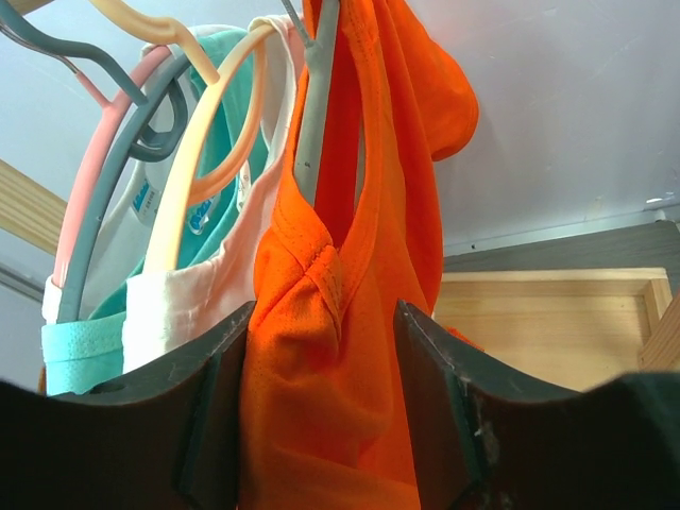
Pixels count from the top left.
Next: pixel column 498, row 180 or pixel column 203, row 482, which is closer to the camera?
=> pixel column 203, row 482
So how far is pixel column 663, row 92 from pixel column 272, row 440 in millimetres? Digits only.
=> 546
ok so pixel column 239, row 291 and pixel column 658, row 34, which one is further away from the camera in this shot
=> pixel column 658, row 34
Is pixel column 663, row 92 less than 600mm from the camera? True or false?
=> true
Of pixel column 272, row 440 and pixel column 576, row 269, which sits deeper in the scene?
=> pixel column 576, row 269
